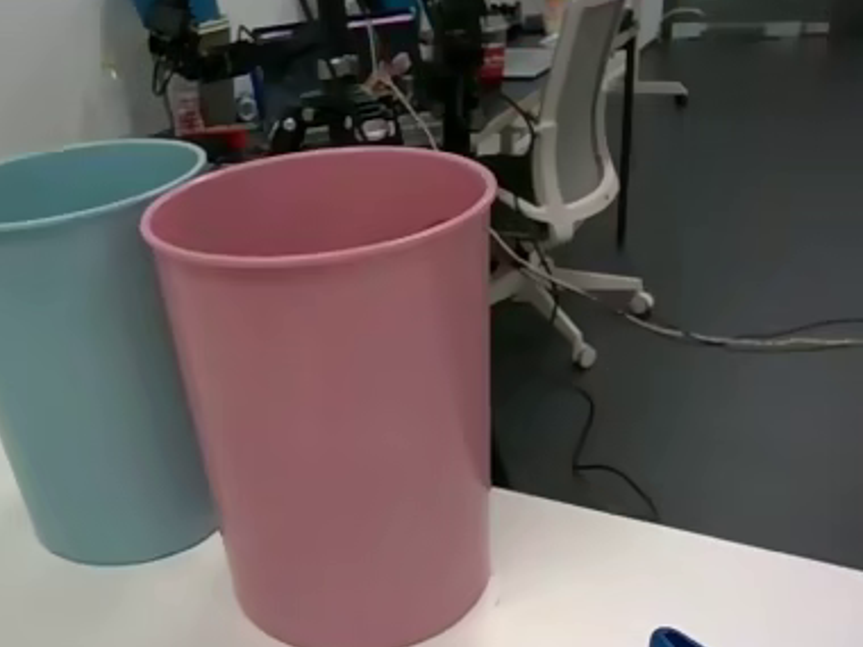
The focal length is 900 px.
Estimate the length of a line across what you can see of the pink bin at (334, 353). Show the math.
Actual size ≈ 14.1 cm
Opposite edges: (191, 400), (487, 400)
Apparent size = 487 - 191 = 296 px
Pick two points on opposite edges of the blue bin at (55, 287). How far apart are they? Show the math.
Actual size ≈ 26.2 cm
Opposite edges: (62, 149), (72, 560)
Apparent size = sqrt((72 - 62)^2 + (560 - 149)^2) = 411 px
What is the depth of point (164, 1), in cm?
103.7
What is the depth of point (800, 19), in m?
5.762
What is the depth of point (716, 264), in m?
2.854
